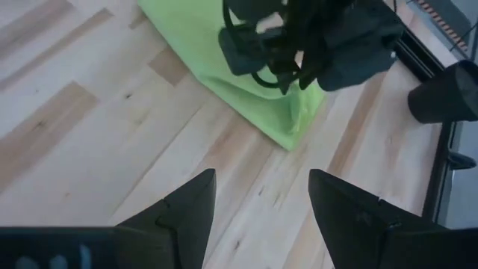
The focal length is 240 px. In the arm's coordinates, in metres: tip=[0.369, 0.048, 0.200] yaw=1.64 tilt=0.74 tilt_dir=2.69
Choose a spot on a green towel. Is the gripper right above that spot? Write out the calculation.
Green towel: at (187, 19)
Going straight down, the gripper lands at: (179, 192)
Gap right in the image ≈ -0.006 m (measured parallel to the ground, though from here the point appears right of the landing spot)
Gap up in the image ≈ 0.247 m
Image right, in the arm's axes = (cos(yaw), sin(yaw)) = (cos(1.64), sin(1.64)) = (-0.069, 0.998)
Image up, in the arm's axes = (-sin(yaw), cos(yaw)) = (-0.998, -0.069)
Move = gap right × image right + gap up × image up = -0.006 × (-0.069, 0.998) + 0.247 × (-0.998, -0.069) = (-0.246, -0.023) m
Target = tip + move = (0.369, 0.048) + (-0.246, -0.023) = (0.123, 0.025) m
Length of the move = √((-0.246)² + (-0.023)²) = 0.247 m
Lined up (within 0.02 m)? 0.247 ≥ 0.02, so no
